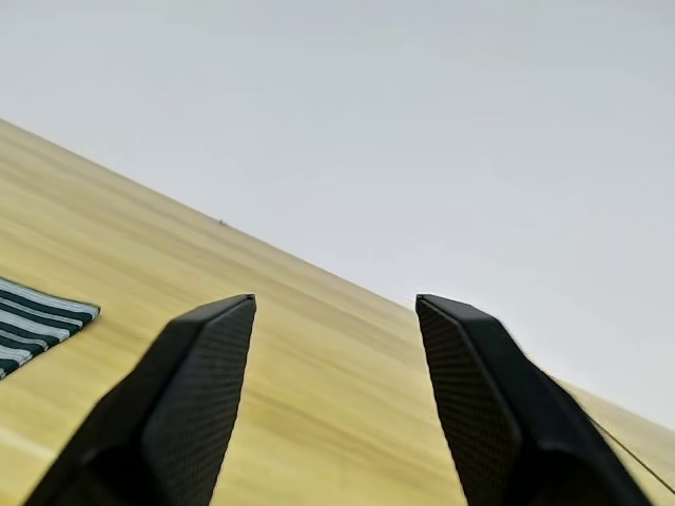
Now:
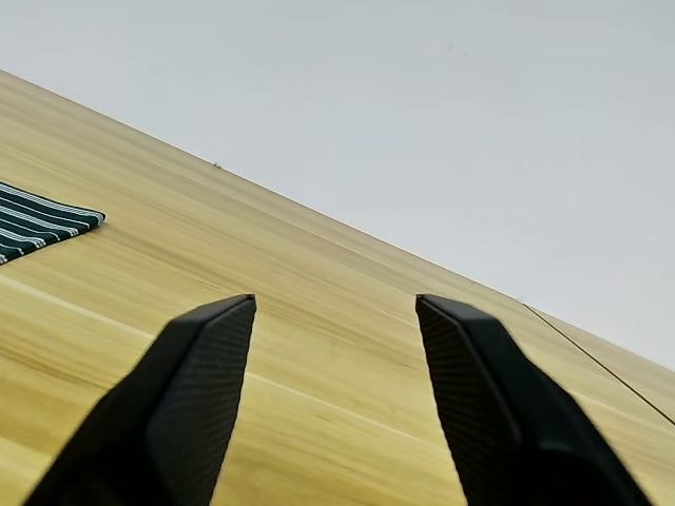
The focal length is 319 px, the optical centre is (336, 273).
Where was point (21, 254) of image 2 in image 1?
[2, 377]
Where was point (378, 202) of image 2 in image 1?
[387, 262]
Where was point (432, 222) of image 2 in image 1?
[443, 284]
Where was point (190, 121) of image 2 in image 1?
[200, 181]
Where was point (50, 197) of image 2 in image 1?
[43, 289]
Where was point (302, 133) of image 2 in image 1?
[311, 194]
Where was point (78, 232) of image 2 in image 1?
[69, 334]
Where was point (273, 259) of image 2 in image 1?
[280, 343]
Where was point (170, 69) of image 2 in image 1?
[183, 131]
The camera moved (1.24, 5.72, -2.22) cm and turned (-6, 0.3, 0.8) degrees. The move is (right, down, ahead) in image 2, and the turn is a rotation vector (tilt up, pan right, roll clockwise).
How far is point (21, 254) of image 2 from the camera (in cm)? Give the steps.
Same point in image 1: (2, 377)
Lens distortion: too large to triangulate
Depth by eye ~ 21.3 cm
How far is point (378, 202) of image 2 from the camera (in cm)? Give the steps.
Same point in image 1: (387, 262)
Lens distortion: small
Corrected for the turn = (387, 262) rotated by (6, -0.3, -0.8) degrees = (385, 228)
Shift in y = 228 - 202 = 26 px
Pixels from centre = 228 - 273 = -45 px
Depth = (focal length * move down - pixels from centre * move ahead) / shift = (319 * 5.72 - (-45) * (-2.22)) / 26 = (1824.68 - 99.9) / 26 = 1724.78 / 26 = 66.3 cm
